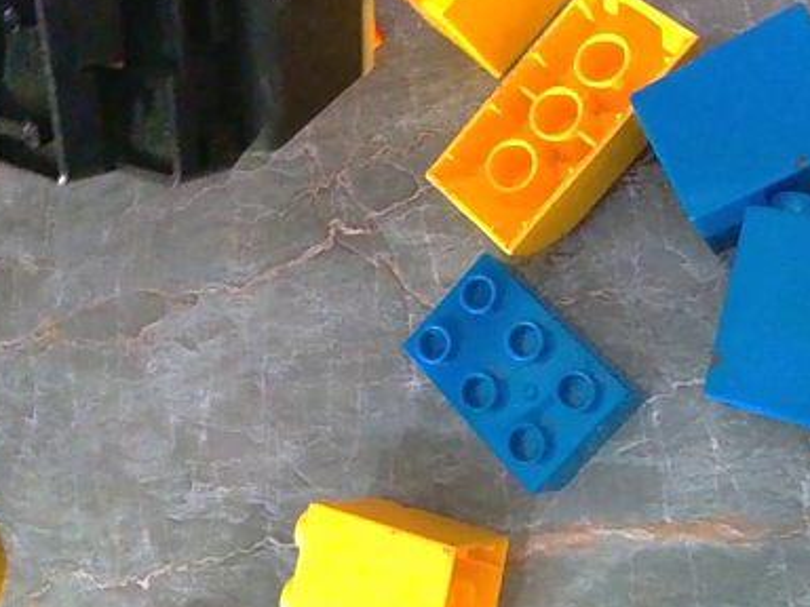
(1) If I push the studs-up blue brick seen at (532, 390) from its left side, will it move toward the centre or away from the centre of the photo?
Solution: away from the centre
(2) Does moving the studs-up blue brick seen at (532, 390) to the image centre require decreasing its x-coordinate?
Solution: yes
